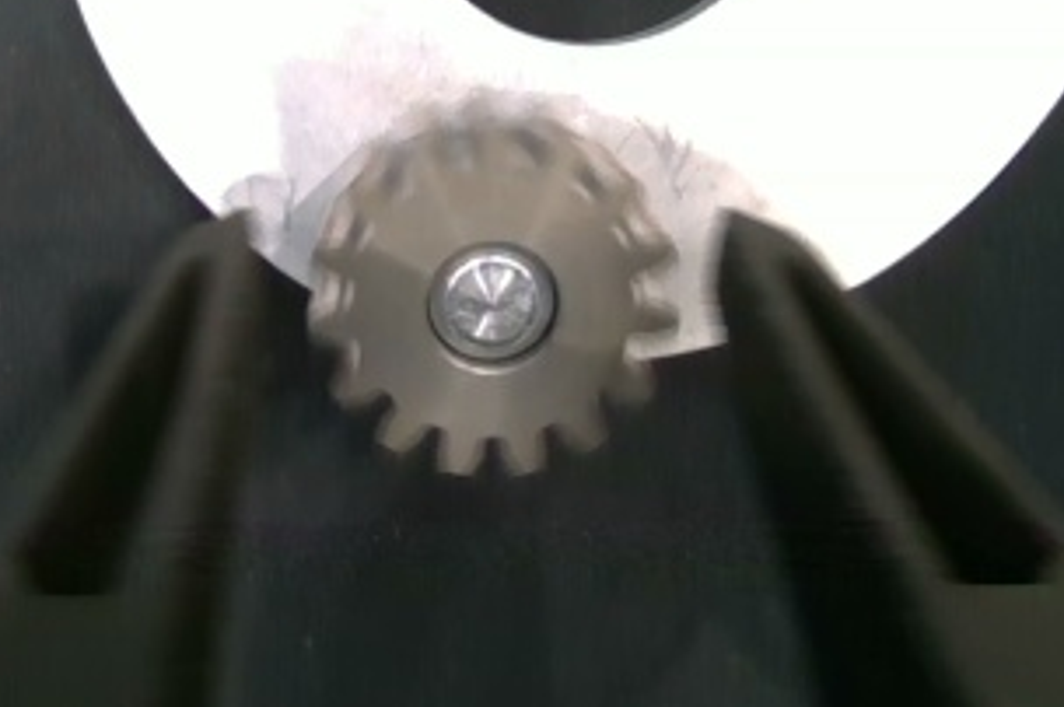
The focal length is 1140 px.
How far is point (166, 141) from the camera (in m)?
0.151
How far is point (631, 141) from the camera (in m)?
0.149
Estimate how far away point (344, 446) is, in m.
0.173
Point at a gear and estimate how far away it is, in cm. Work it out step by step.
Location: (491, 246)
Opposite edges: (316, 295), (652, 295)
Size in the image = 652 − 316 = 336 px
Actual size ≈ 3.6 cm
Distance from the camera = focal length × actual size / size in the image = 1140 × 3.6 / 336 = 12.2 cm
